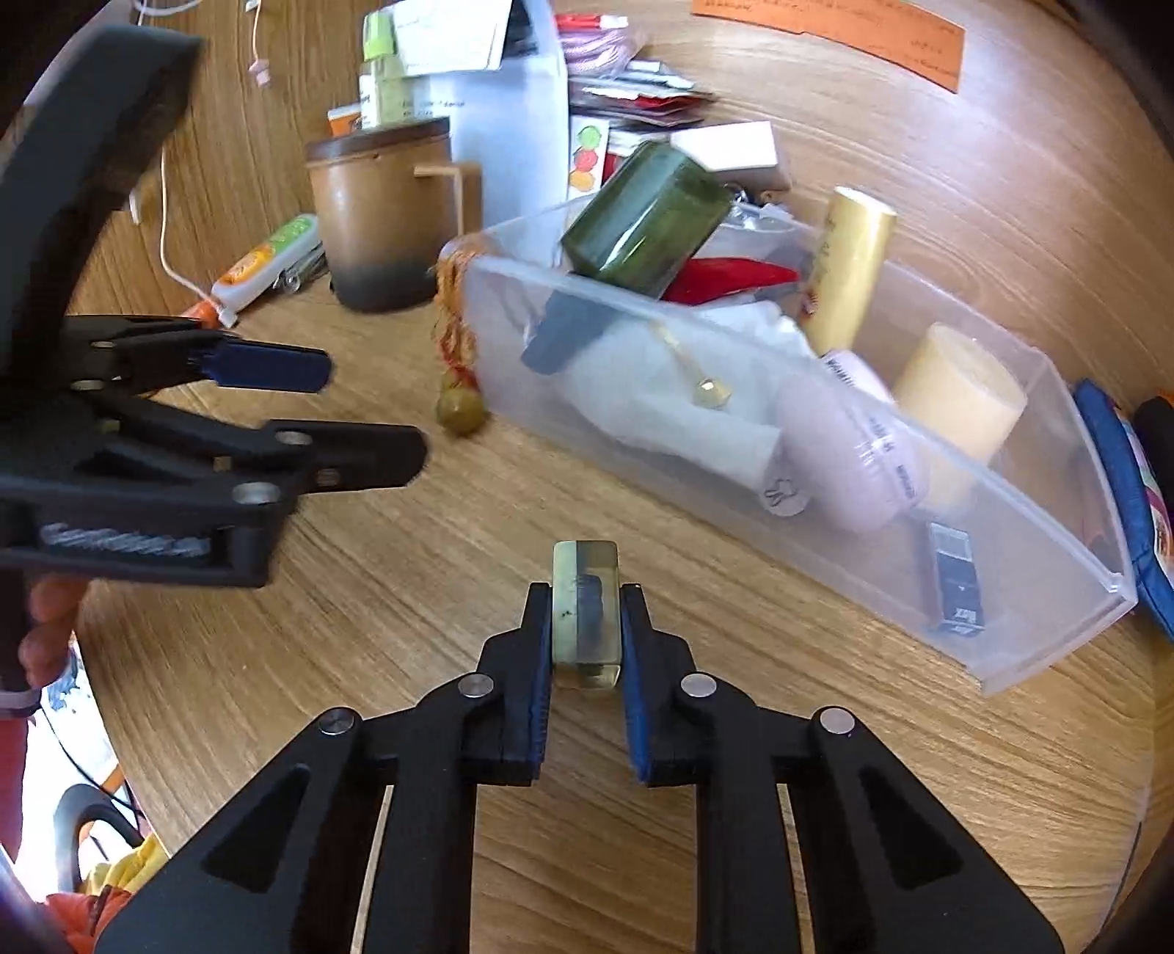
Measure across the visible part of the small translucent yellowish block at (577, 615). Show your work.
Physical span ≈ 1.6 cm
Edges: (552, 615), (620, 615)
Apparent span = 620 - 552 = 68 px
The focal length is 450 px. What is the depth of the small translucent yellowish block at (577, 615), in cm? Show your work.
Depth = focal length · physical span / apparent span = 450 · 1.6 / 68 = 10.6 cm
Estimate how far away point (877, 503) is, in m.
0.106
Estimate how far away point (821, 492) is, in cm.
11.7
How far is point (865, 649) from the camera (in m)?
0.127
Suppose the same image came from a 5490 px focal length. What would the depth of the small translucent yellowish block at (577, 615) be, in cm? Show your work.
Depth = focal length · physical span / apparent span = 5490 · 1.6 / 68 = 129.2 cm
